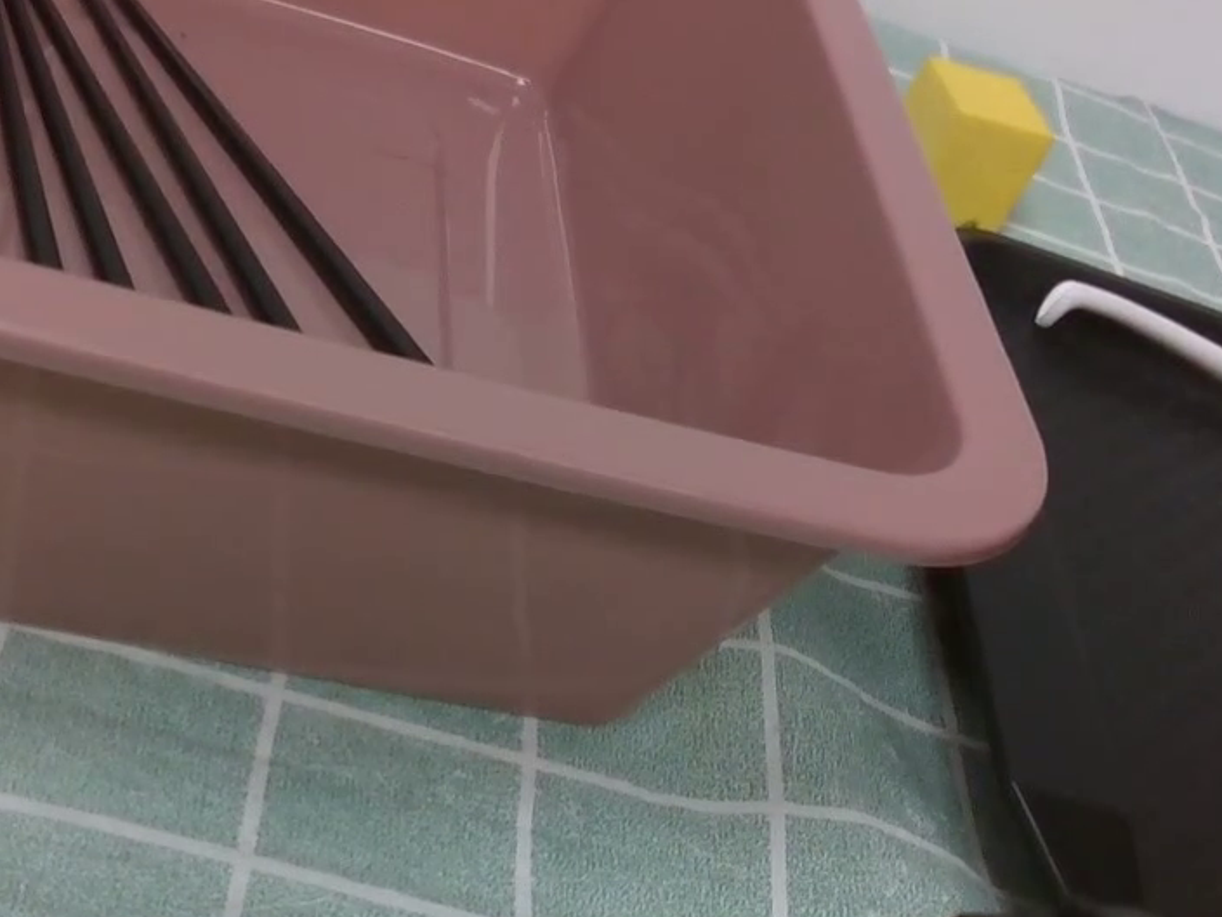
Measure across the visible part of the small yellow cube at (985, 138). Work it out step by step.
Actual size ≈ 4.8 cm
Endpoints: (953, 61), (1015, 207)
Size in pixels = √((1015 - 953)² + (207 - 61)²) = 159 px
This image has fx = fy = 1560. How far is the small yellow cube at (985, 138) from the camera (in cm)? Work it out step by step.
Distance from the camera = focal length × actual size / size in pixels = 1560 × 4.8 / 159 = 47.1 cm
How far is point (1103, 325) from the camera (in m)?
0.469
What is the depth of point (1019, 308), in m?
0.459
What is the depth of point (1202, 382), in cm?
46.8
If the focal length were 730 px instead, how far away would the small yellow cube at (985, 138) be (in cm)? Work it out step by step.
Distance from the camera = focal length × actual size / size in pixels = 730 × 4.8 / 159 = 22.0 cm
